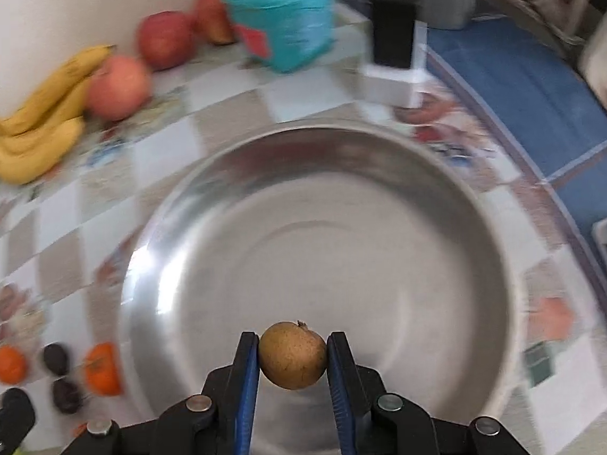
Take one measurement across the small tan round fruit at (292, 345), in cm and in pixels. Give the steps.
Physical span ≈ 2.5 cm
Endpoints: (292, 322), (292, 389)
Span in the image = 389 - 322 = 67 px
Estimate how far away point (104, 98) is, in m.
0.26
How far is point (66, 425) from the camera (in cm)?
19.4
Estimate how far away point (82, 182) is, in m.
0.28
